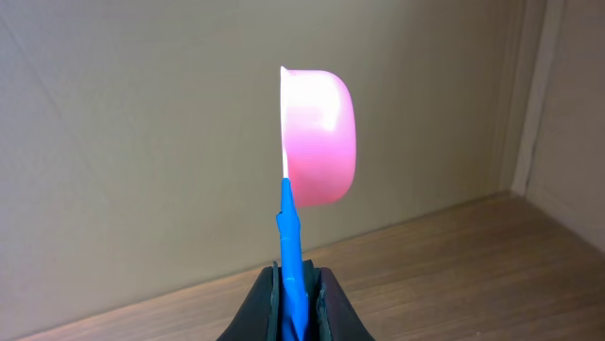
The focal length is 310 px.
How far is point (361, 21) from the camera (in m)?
0.457
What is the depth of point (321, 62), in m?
0.475
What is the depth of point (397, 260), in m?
0.584
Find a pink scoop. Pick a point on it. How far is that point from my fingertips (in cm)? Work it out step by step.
Where the fingertips would meet: at (298, 282), depth ≈ 9.5 cm
Pink scoop: at (318, 118), depth ≈ 12.7 cm
Ahead = object depth - fingertip depth = 12.7 - 9.5 = 3.2 cm
Right of the fingertips ≈ 0.8 cm
Down from the fingertips ≈ -5.6 cm
Straight-line distance = √(ahead² + right² + down²) = √(3.2² + 0.8² + (-5.6)²) = 6.5 cm
